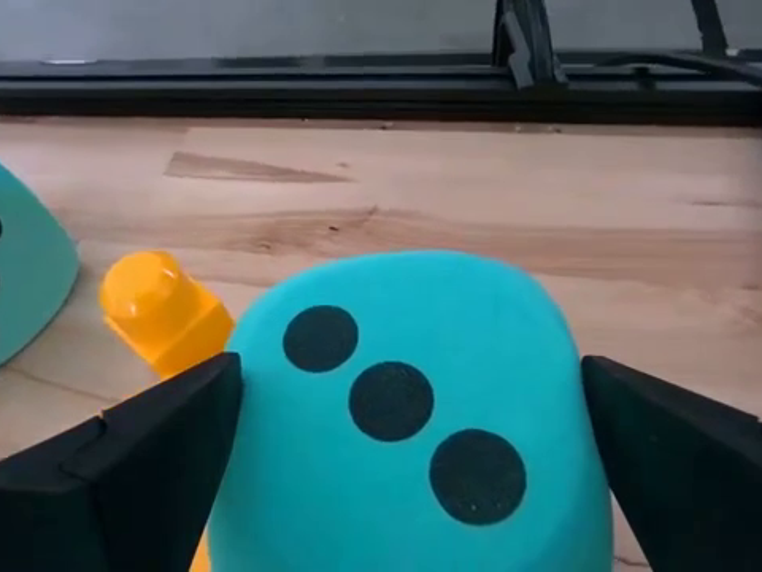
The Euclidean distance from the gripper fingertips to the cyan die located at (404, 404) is 0.014 m.
